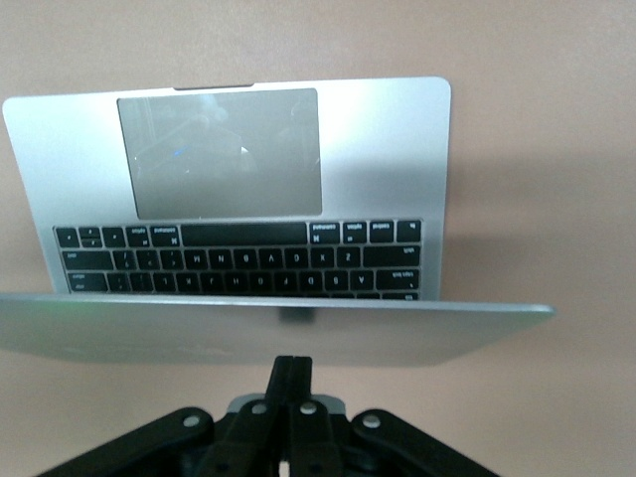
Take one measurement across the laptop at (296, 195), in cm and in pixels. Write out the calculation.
Actual span ~ 30.4 cm
Edges: (30, 205), (444, 190)
Span in the image = sqrt((444 - 30)**2 + (205 - 190)**2) = 414 px
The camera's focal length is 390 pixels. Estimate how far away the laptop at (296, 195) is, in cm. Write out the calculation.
Distance from the camera = focal length * actual span / span in the image = 390 * 30.4 / 414 = 28.6 cm
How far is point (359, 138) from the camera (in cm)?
25.4
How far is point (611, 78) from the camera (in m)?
0.24
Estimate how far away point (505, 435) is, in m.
0.33
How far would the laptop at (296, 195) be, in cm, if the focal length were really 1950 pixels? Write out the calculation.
Distance from the camera = focal length * actual span / span in the image = 1950 * 30.4 / 414 = 143.2 cm
